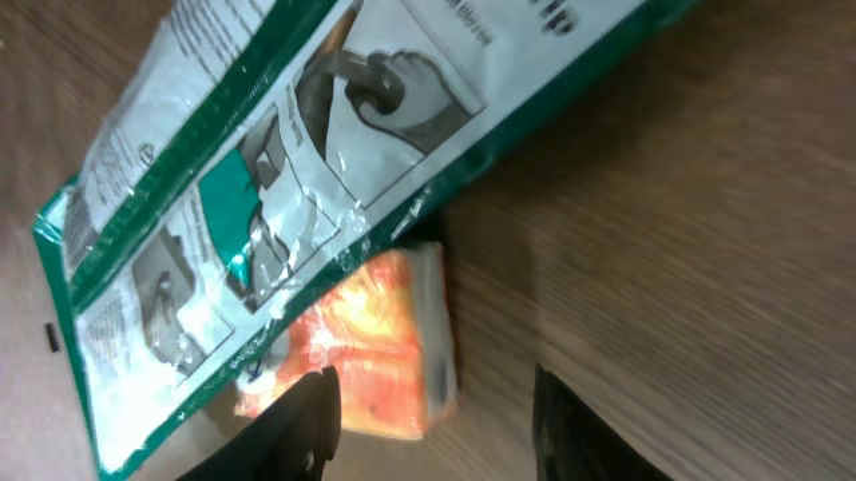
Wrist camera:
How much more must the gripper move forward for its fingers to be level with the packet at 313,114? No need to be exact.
About 5 centimetres, forward only.
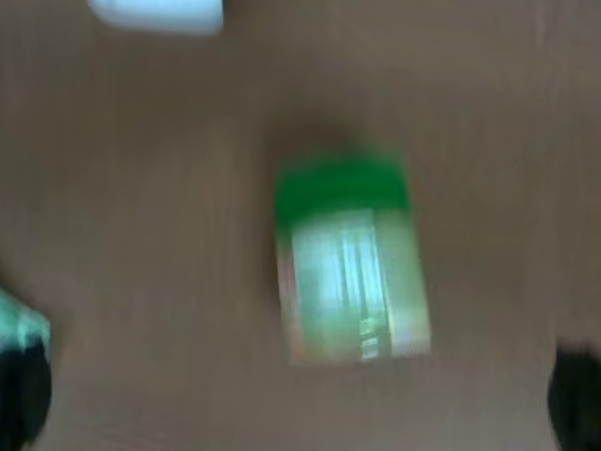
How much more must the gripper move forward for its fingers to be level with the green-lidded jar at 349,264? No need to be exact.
About 12 centimetres, forward only.
